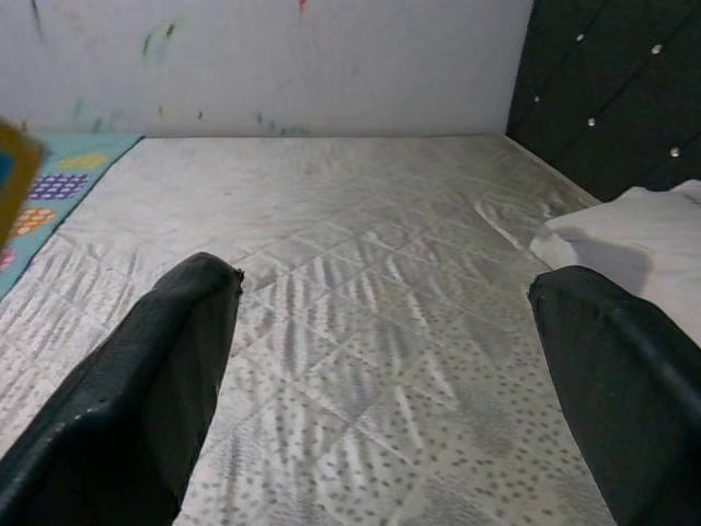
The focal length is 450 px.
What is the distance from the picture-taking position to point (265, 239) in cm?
88.3

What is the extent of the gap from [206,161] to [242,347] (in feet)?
2.480

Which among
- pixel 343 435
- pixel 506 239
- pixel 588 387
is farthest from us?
pixel 506 239

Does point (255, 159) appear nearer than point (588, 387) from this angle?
No

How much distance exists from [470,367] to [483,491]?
0.177 meters

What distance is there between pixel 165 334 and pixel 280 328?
24.08 inches

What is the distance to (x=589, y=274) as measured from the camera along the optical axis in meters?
0.089

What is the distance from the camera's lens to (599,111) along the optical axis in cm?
107.0

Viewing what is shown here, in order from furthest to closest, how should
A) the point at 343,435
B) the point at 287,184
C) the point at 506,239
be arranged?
1. the point at 287,184
2. the point at 506,239
3. the point at 343,435

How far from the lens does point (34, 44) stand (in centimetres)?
124.2

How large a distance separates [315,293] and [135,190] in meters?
0.595

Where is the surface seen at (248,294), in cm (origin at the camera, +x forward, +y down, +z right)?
(73.4, 5.8, -16.8)

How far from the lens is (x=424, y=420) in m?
0.538

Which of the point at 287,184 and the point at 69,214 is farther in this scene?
the point at 287,184

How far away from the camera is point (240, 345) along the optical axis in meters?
0.632

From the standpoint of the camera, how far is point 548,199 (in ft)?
3.573

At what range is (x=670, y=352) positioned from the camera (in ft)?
0.215

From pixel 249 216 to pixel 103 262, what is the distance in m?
0.294

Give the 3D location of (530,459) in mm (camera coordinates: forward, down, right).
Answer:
(499, 225, 202)

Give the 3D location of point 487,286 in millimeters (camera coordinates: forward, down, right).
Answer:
(782, 48, 241)

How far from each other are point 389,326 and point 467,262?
25.0cm

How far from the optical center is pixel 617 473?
75 mm

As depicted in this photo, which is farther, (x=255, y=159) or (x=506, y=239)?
(x=255, y=159)
